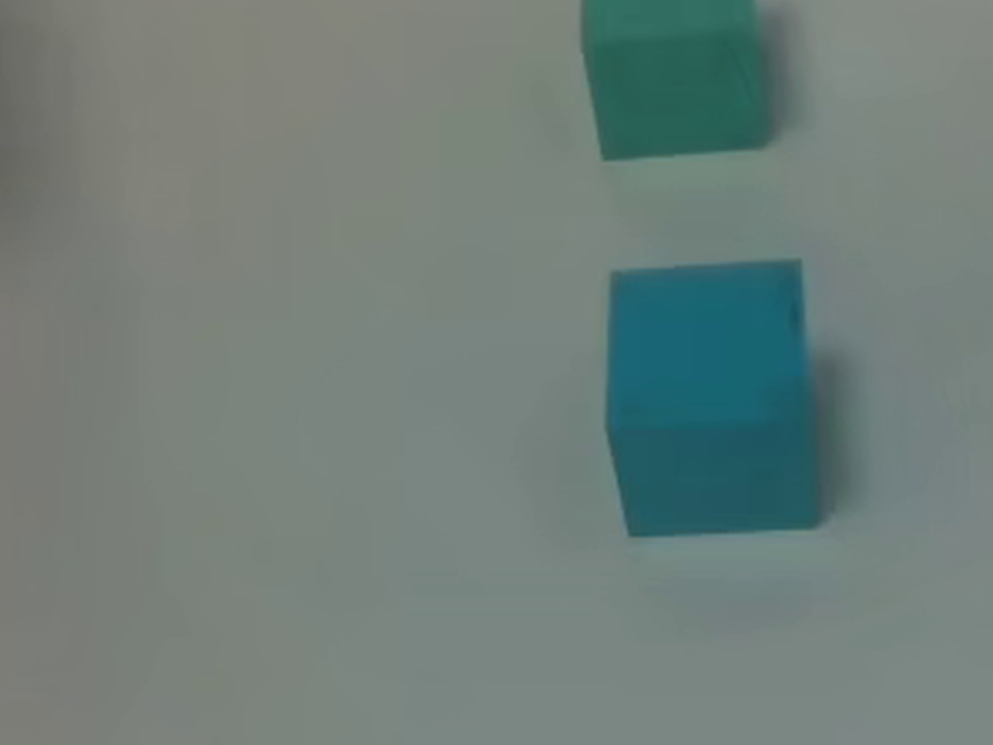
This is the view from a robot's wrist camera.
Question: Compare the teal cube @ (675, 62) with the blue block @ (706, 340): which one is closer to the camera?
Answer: the blue block

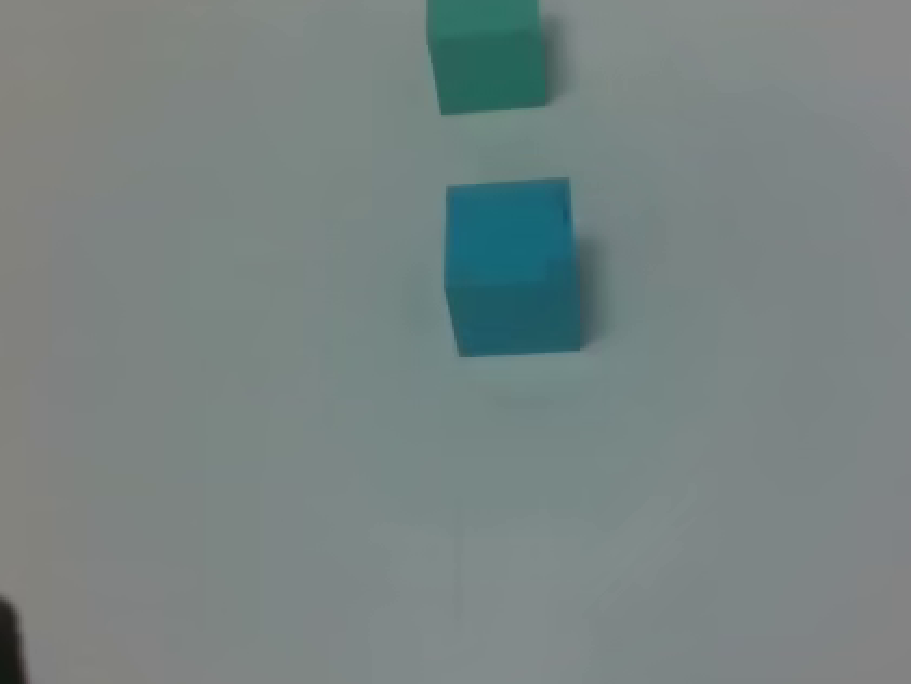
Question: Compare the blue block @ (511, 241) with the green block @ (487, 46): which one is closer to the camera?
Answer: the blue block

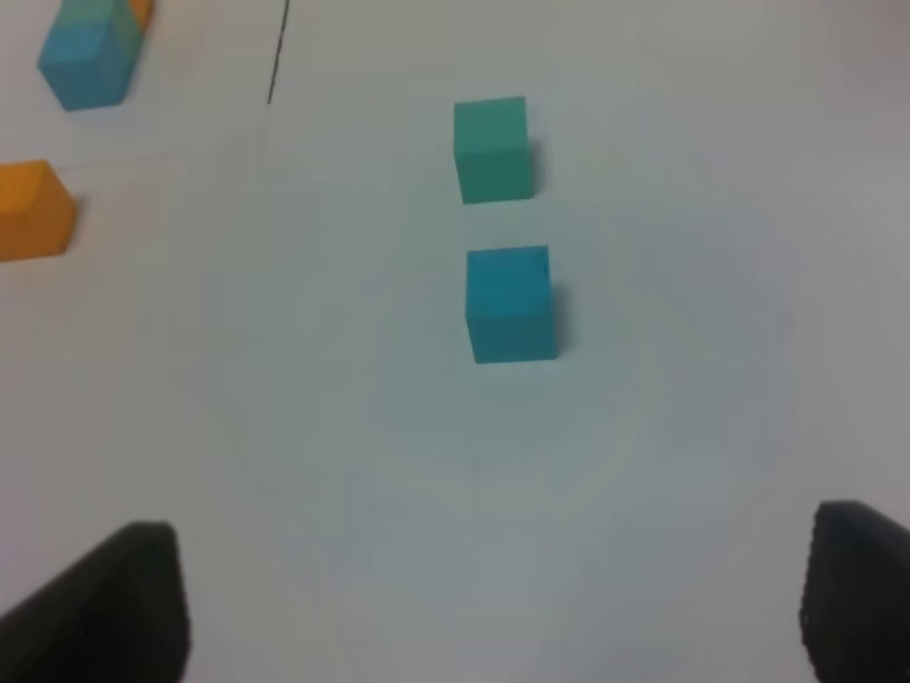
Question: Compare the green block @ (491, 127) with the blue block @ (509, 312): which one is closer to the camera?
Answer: the blue block

